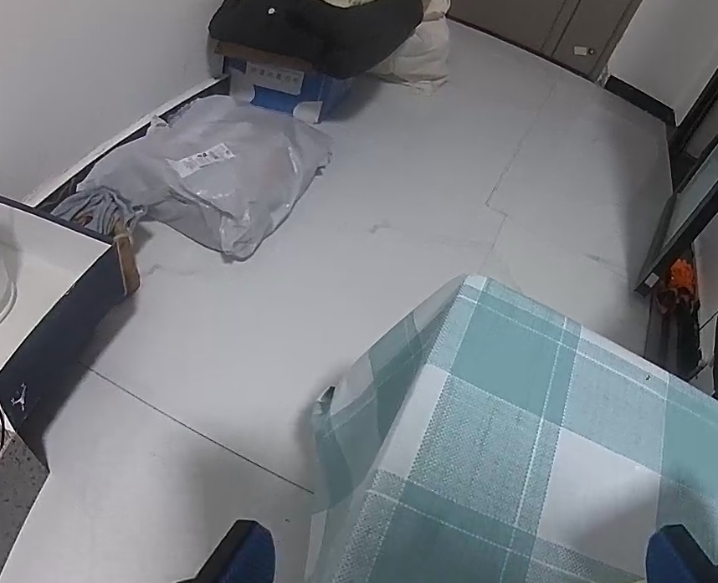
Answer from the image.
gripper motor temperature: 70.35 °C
<question>Give the depth of the grey bag at (x=224, y=177) relative to the camera. (Unit: cm)</question>
<answer>82.8 cm</answer>
<question>Report the depth value at the point at (x=38, y=253). (Unit: cm)</question>
<answer>66.8 cm</answer>
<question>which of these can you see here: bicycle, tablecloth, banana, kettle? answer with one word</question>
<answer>tablecloth</answer>
<question>What's the spatial distance between the point at (x=500, y=411) and the grey bag at (x=224, y=177) (cm)?</question>
<answer>68.9 cm</answer>
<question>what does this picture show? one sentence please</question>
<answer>a room with a pale tiled floor, a surface draped in a checked cloth up front, and bags and boxes along the wall.</answer>
<question>Nearer to camera: the point at (x=500, y=411), or the blue box at (x=283, y=84)?</question>
<answer>The point at (x=500, y=411)</answer>
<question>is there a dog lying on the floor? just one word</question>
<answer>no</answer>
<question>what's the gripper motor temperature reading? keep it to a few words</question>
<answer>70.35 °c</answer>
